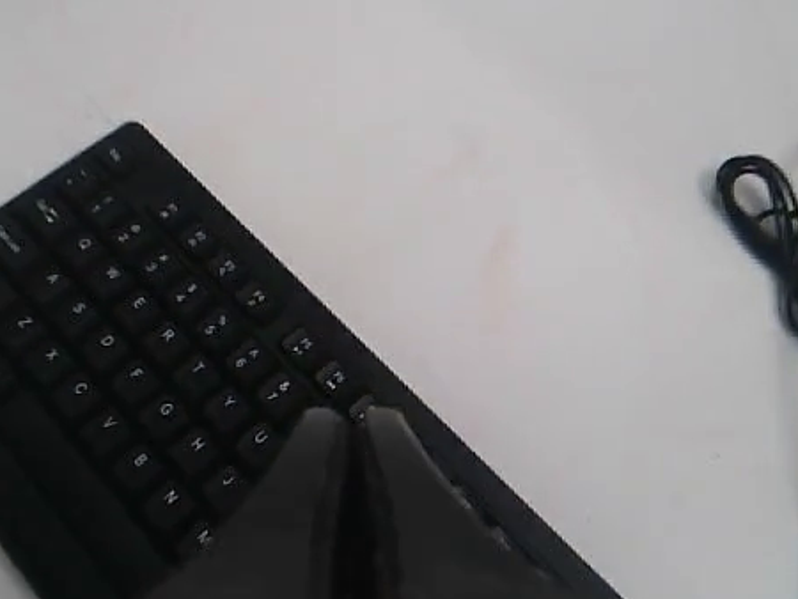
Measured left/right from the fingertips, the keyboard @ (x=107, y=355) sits three inches left.
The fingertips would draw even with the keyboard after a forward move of eight inches.
